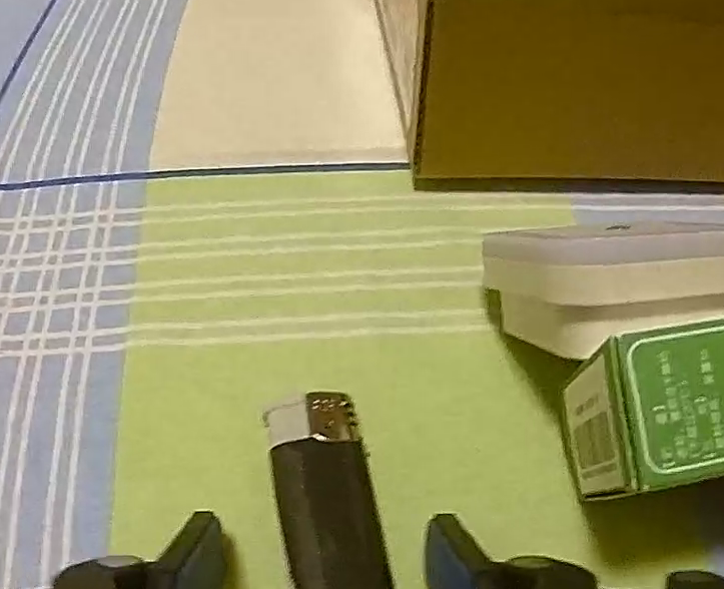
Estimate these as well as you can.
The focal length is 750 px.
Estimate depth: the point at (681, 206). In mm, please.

252 millimeters.

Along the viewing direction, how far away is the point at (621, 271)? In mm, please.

154 millimeters.

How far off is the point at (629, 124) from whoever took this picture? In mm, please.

232 millimeters.

